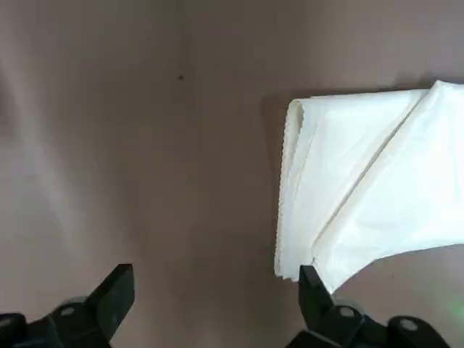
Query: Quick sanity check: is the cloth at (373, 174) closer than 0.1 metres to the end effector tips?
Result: no
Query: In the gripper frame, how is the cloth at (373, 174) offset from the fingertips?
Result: 0.176 metres right, 0.031 metres up, 0.195 metres forward
